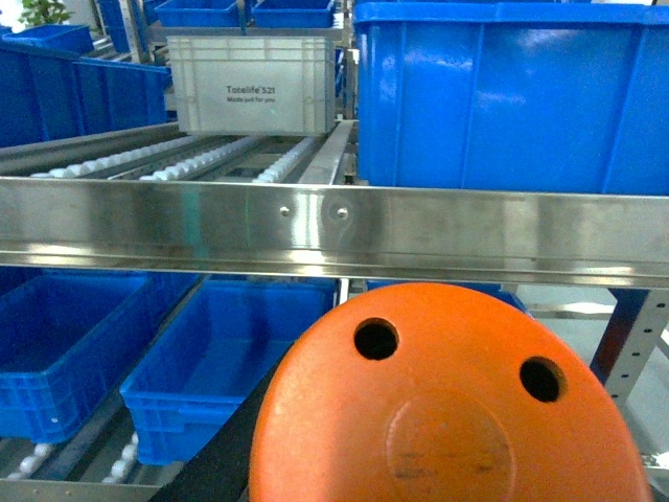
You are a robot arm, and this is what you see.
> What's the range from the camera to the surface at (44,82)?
0.74 m
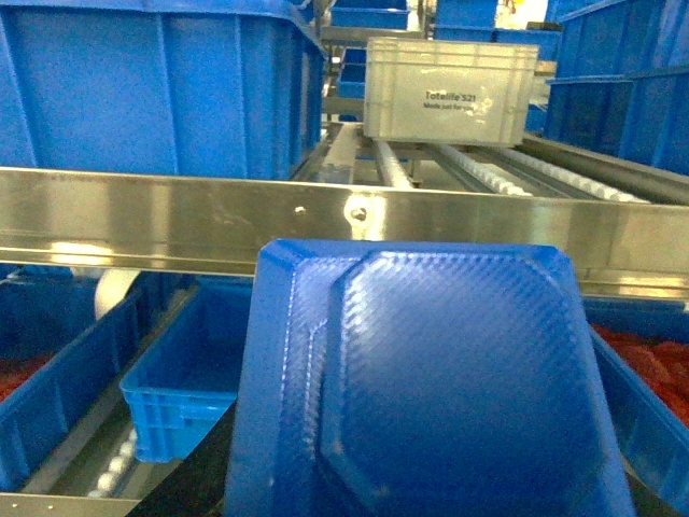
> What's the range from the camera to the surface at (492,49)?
0.94 m
